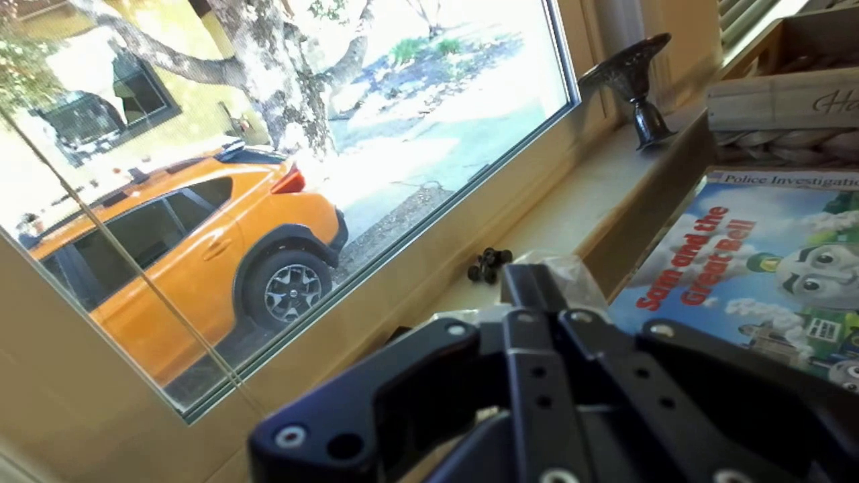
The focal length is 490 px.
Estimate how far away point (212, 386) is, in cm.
34.5
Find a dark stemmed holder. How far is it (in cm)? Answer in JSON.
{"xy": [646, 121], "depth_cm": 48.6}
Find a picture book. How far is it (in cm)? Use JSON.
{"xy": [725, 268], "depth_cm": 35.2}
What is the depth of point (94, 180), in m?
0.294
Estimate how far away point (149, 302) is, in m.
0.316
